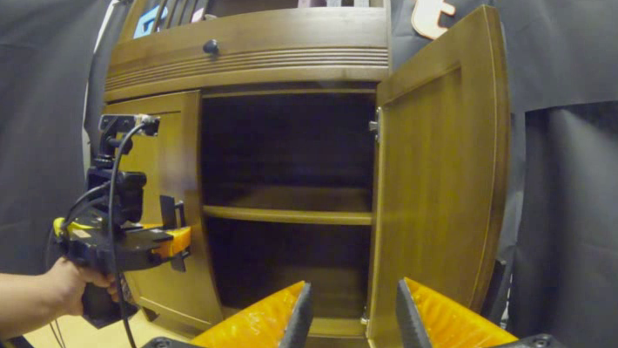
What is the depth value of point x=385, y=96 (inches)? That's 13.9 inches.
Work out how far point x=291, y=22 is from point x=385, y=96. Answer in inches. About 9.1 inches.
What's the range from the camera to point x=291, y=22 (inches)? Estimated at 16.2 inches.
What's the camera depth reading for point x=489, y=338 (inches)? Around 2.7 inches.
